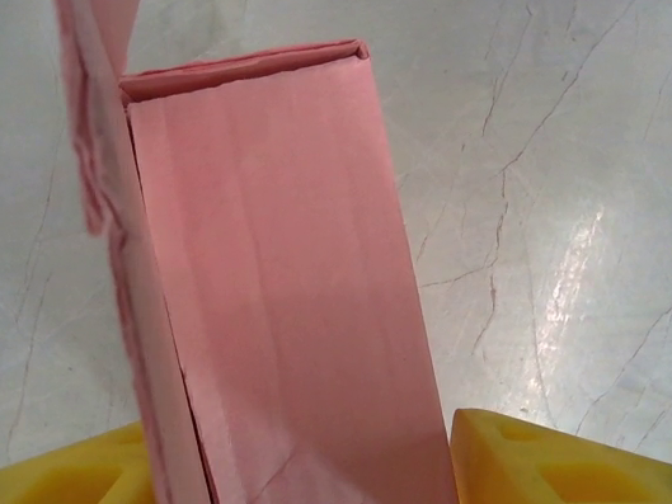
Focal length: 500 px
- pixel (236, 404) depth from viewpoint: 7 centimeters.
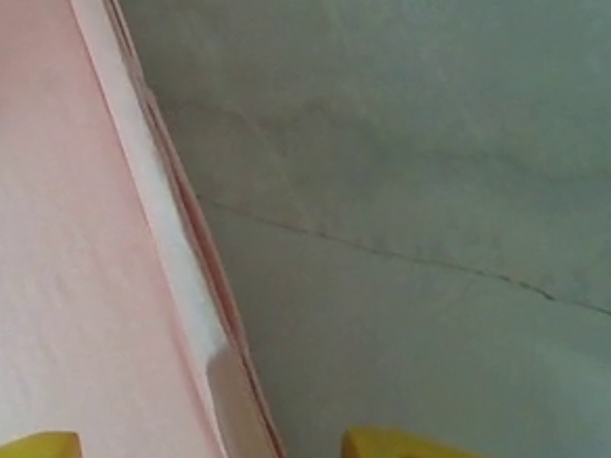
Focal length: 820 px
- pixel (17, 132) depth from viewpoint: 13 centimeters.
